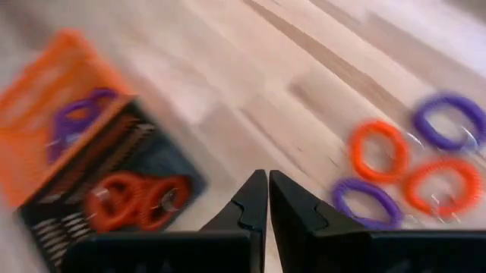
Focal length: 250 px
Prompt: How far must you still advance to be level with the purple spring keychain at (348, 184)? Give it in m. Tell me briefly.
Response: 0.087 m in the pointing direction.

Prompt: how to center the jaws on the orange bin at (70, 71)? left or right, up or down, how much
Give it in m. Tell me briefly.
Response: 0.209 m to the left and 0.028 m up should do it.

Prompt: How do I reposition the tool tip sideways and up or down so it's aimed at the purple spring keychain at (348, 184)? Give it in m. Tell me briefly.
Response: You'd go 0.077 m to the right and 0.056 m down.

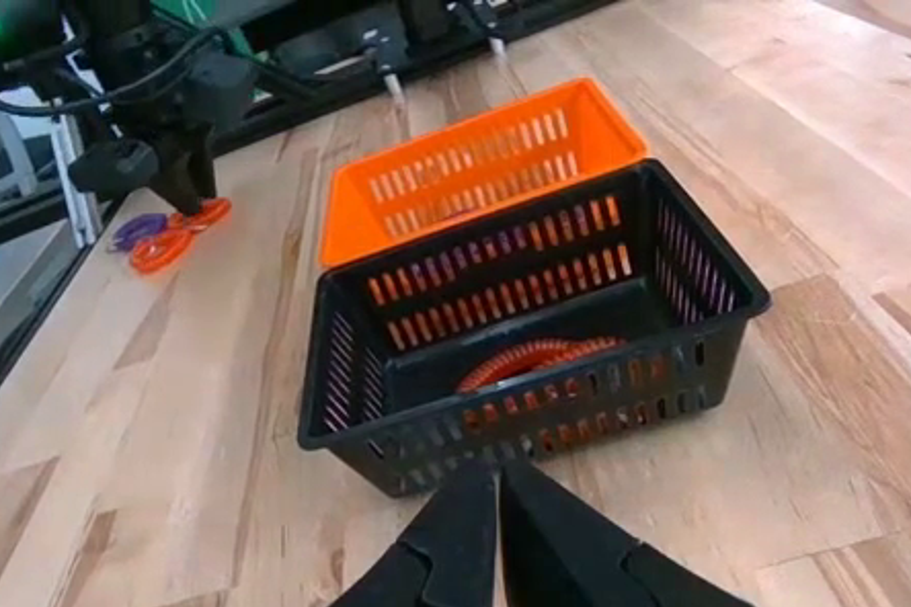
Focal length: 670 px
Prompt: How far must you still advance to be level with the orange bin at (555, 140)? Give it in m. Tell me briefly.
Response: 0.302 m in the pointing direction.

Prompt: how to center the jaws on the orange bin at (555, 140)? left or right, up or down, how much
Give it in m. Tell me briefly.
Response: 0.056 m to the right and 0.046 m up should do it.

